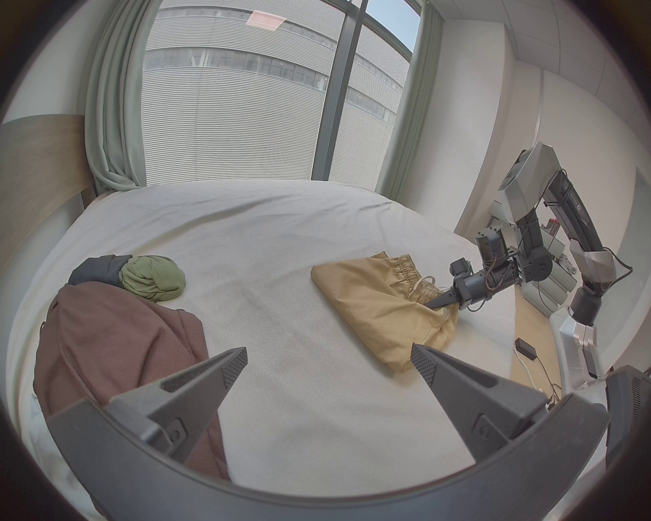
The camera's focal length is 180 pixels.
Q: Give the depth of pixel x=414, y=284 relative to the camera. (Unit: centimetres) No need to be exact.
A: Roughly 35 centimetres
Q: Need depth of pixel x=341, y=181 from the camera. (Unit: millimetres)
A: Roughly 1564 millimetres
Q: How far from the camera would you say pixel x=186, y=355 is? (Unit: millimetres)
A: Roughly 166 millimetres
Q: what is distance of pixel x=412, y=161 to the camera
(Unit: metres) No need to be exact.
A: Roughly 1.70 metres
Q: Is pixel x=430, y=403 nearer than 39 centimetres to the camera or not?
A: Yes
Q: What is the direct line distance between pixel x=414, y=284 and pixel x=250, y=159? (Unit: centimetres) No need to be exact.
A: Roughly 128 centimetres
